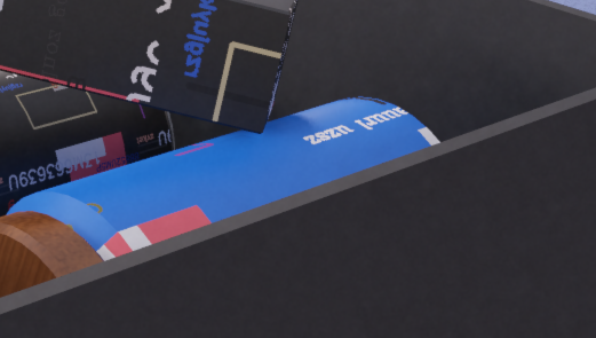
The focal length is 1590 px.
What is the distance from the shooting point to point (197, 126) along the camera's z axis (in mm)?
635

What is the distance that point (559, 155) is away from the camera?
414 mm

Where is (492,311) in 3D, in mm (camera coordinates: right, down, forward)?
(51, 37, 414)

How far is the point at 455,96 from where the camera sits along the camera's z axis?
53.1cm

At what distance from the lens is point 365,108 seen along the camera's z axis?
49.3 cm

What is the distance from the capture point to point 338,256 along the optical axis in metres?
0.36

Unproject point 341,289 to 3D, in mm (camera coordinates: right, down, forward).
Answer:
(10, 28, 365)

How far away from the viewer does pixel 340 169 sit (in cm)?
46.0

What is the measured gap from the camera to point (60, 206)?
0.42 meters

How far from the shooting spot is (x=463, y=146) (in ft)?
1.25

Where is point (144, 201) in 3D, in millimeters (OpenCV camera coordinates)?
(-41, 9, 423)

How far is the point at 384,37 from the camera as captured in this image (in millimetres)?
548
